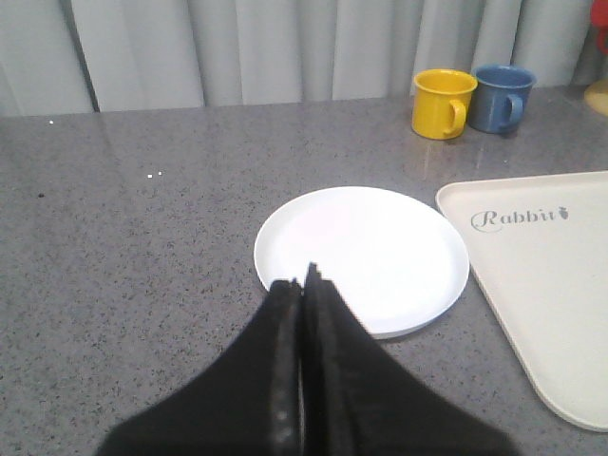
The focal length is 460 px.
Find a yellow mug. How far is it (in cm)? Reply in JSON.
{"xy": [444, 92], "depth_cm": 55.6}
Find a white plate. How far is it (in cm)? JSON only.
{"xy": [393, 256], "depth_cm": 43.2}
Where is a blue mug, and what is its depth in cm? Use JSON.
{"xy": [499, 100], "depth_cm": 57.4}
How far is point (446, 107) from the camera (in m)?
0.565
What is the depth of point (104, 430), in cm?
30.7
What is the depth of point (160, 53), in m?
0.644
